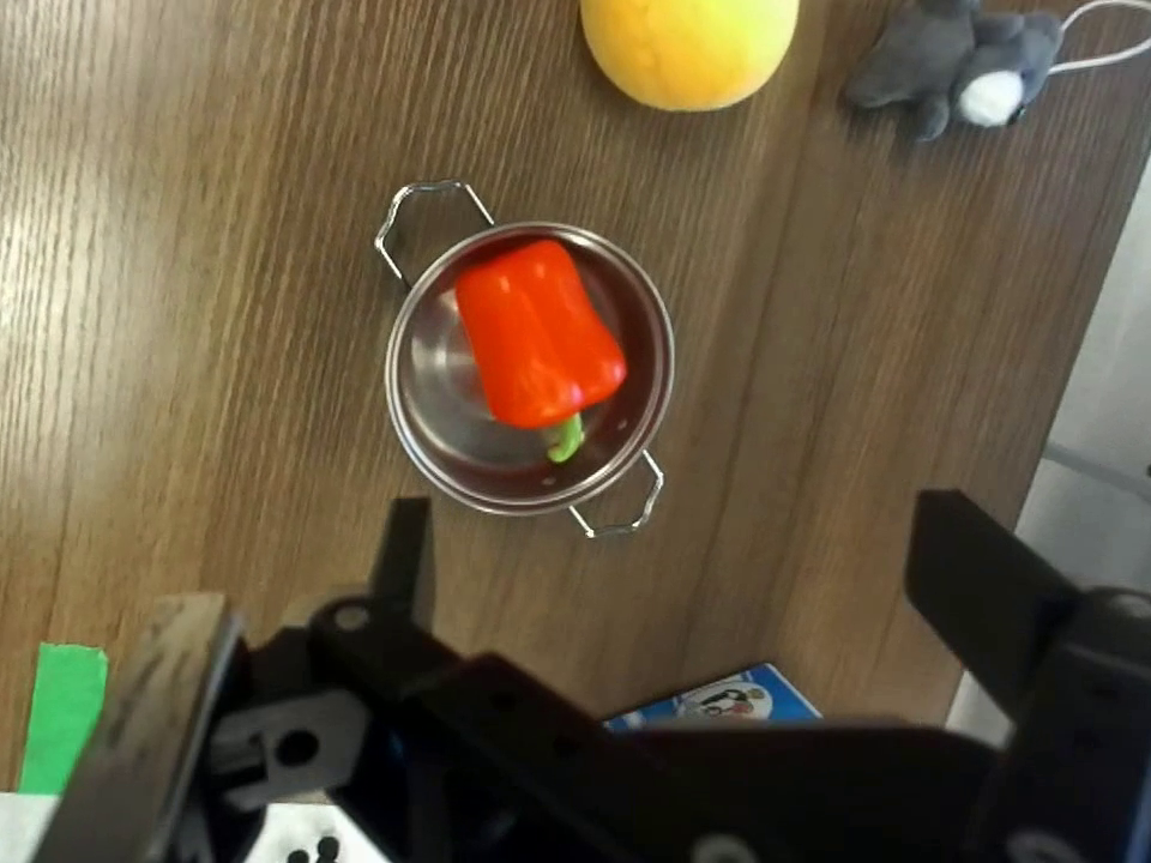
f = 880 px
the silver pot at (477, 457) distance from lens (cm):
32.0
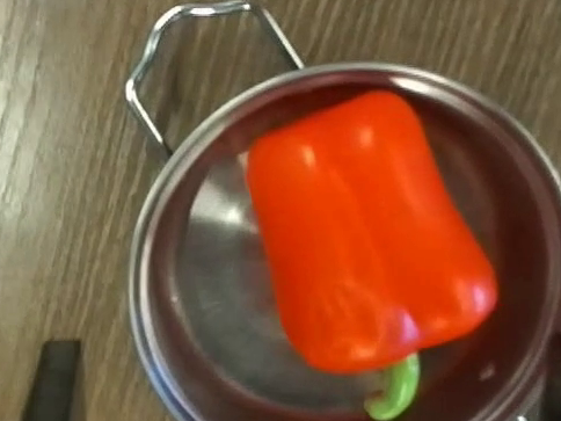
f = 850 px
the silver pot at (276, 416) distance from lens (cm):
21.8
